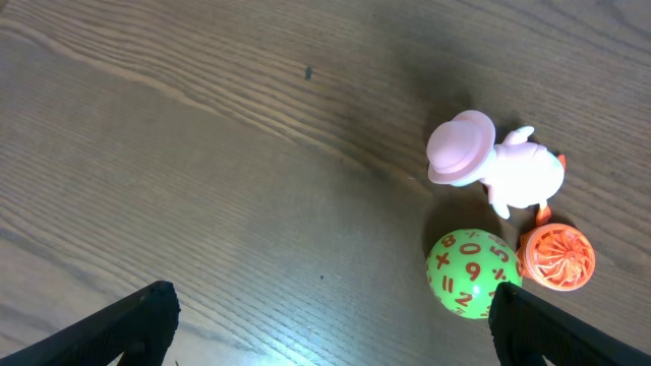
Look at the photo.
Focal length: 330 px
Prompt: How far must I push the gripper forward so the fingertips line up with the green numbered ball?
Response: 11 centimeters

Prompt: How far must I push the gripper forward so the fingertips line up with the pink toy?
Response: 17 centimeters

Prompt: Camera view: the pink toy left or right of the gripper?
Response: right

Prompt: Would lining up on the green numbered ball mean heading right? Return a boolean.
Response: true

